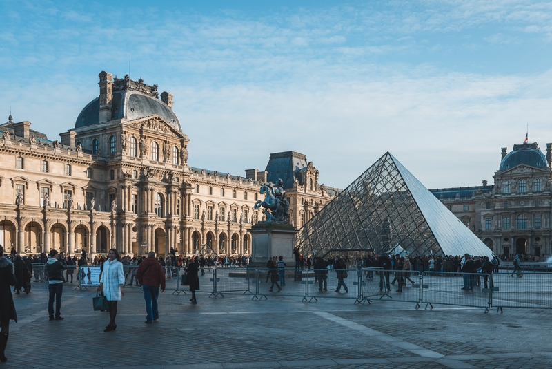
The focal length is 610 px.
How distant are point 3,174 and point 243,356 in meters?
47.3

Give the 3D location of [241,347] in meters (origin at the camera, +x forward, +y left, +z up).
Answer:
(9.45, 0.54, -2.50)

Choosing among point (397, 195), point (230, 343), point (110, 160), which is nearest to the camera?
point (230, 343)

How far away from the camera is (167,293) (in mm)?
20797

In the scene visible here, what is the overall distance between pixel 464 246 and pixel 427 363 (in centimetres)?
3793

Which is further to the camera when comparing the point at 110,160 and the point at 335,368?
the point at 110,160

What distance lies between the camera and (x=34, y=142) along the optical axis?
53.4 meters

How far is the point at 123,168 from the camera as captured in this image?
59.1m

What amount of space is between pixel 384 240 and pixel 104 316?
3138 cm

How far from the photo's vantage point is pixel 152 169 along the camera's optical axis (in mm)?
62312

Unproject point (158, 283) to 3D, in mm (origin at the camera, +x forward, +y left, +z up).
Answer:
(12648, 2427, -2043)

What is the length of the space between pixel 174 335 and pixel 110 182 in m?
51.3

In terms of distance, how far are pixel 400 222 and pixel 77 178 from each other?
31.0 metres

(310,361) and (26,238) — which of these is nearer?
(310,361)

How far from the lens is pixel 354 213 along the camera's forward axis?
4550 cm

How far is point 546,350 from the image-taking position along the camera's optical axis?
9281 millimetres

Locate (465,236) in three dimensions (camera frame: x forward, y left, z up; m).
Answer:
(47.00, -14.52, -3.99)

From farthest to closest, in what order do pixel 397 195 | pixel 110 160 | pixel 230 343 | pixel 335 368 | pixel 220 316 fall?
1. pixel 110 160
2. pixel 397 195
3. pixel 220 316
4. pixel 230 343
5. pixel 335 368

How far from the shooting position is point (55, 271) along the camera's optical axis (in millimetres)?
13234

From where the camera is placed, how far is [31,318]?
13.4 m

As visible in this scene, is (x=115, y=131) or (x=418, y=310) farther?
(x=115, y=131)

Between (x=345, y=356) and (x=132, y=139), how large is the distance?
179 ft

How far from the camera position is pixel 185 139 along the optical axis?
67.2 m
